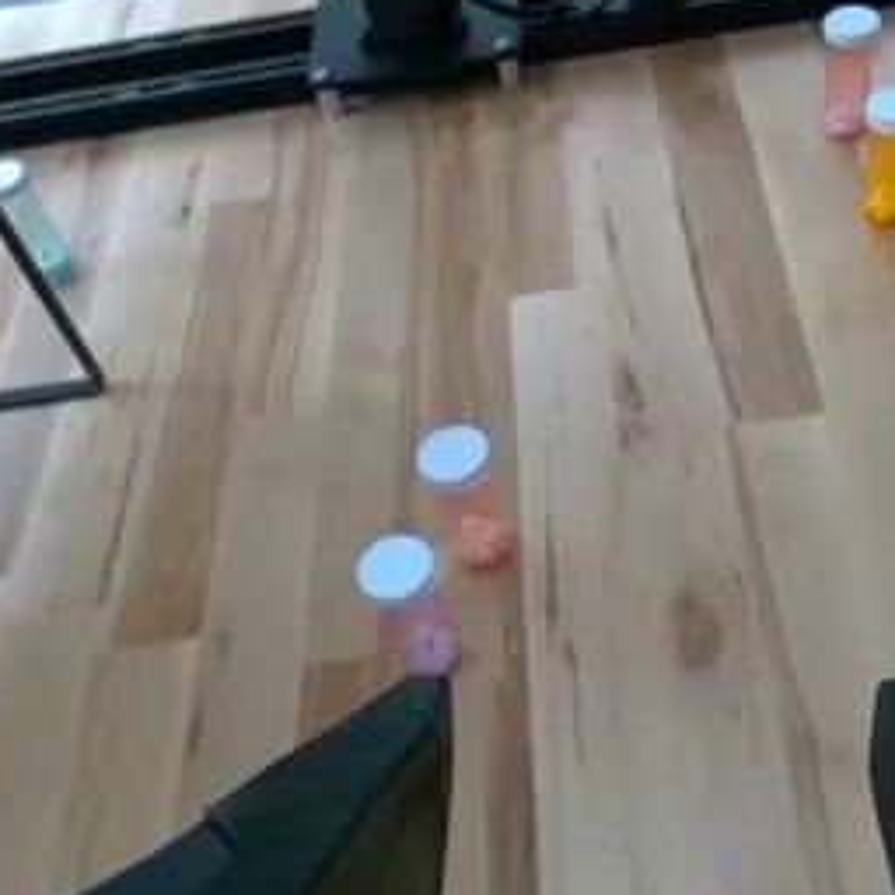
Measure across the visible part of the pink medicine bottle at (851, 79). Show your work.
True size ≈ 6.3 cm
Edge pixels: (851, 8), (851, 138)
Size in pixels = 138 - 8 = 130 px
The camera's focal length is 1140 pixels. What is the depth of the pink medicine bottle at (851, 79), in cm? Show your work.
Depth = focal length · true size / size in pixels = 1140 · 6.3 / 130 = 55.2 cm
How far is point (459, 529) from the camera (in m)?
0.441
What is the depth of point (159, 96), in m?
0.680
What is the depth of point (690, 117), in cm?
62.3
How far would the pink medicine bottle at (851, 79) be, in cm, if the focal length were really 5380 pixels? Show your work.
Depth = focal length · true size / size in pixels = 5380 · 6.3 / 130 = 260.7 cm
